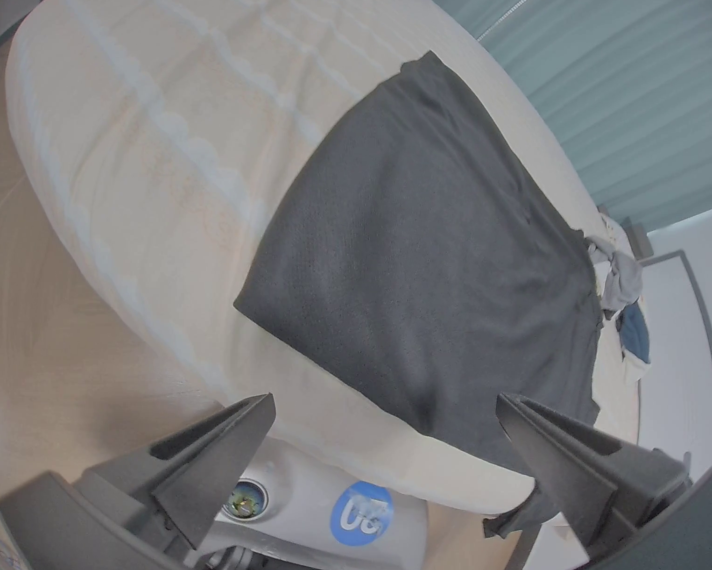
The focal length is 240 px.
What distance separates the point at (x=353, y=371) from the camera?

12.0 centimeters

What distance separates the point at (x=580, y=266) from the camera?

33.6 centimeters

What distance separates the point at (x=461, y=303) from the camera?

16.4 centimeters

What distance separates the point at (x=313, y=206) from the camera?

12.7 centimeters

